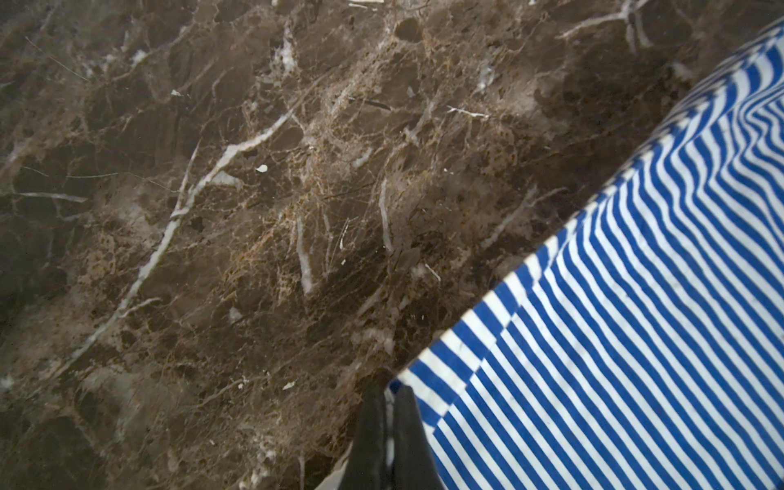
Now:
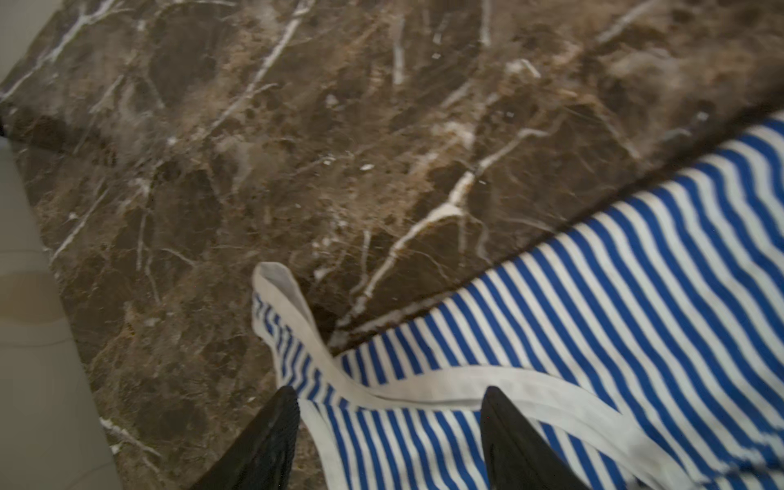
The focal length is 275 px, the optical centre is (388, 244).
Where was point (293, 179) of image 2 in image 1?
[200, 411]
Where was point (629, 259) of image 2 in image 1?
[539, 442]
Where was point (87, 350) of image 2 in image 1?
out of view
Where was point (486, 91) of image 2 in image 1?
[397, 296]
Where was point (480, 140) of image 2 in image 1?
[400, 345]
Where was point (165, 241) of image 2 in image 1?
out of view
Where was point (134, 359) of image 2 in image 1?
out of view
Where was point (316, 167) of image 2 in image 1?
[228, 393]
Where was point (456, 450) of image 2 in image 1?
out of view
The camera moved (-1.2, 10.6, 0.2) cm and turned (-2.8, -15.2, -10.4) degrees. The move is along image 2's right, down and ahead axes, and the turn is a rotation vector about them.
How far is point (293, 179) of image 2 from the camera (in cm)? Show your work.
Match in image 1: (200, 411)
Lens distortion: small, but non-square pixels can throw off triangulation
Estimated depth ≈ 18.4 cm
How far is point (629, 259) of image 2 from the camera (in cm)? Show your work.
Match in image 1: (539, 442)
Lens distortion: small, but non-square pixels can throw off triangulation
Estimated depth ≈ 13.0 cm
